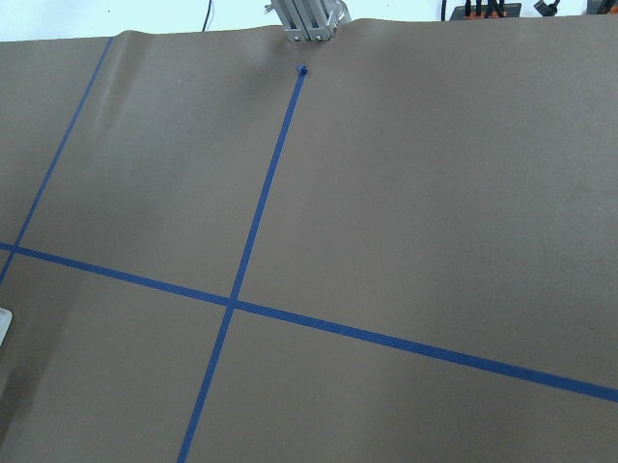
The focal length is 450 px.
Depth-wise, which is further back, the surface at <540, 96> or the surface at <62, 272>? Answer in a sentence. It's the surface at <62, 272>.
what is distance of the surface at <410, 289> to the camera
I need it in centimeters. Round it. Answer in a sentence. The depth is 46 cm.
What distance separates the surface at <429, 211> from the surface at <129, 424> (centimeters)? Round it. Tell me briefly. approx 42 cm
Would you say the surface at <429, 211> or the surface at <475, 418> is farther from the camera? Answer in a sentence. The surface at <429, 211> is more distant.
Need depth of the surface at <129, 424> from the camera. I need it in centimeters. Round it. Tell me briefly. About 51 cm.
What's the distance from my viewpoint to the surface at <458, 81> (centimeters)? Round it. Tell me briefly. Close to 52 cm.
